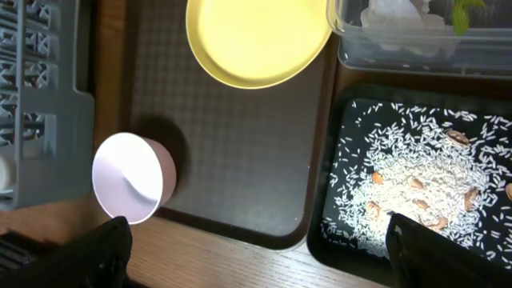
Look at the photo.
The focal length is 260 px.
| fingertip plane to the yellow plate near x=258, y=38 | 27 cm. |
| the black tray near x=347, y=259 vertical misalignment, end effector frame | Down by 16 cm. |
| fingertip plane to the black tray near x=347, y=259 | 13 cm. |
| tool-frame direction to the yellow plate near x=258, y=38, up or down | Up. |
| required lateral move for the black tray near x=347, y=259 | Right. |
